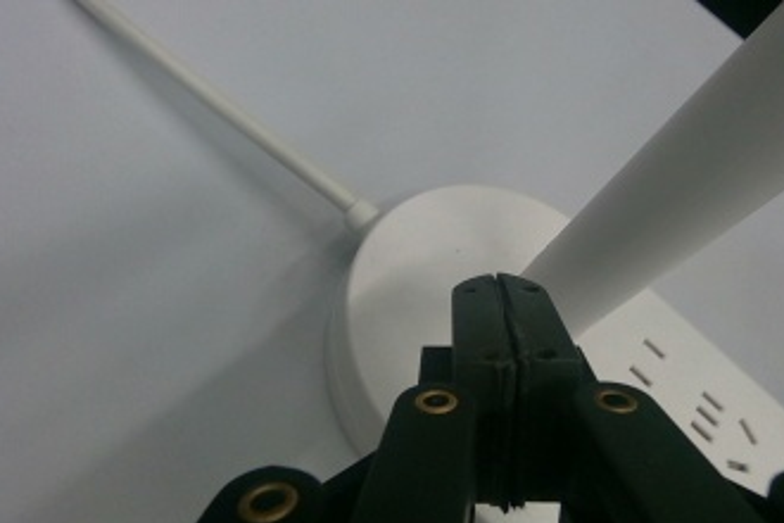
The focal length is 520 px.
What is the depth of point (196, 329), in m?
0.14
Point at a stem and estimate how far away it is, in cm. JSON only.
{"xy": [728, 153], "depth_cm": 7.9}
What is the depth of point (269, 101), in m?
0.19
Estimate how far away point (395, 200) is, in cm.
18.9
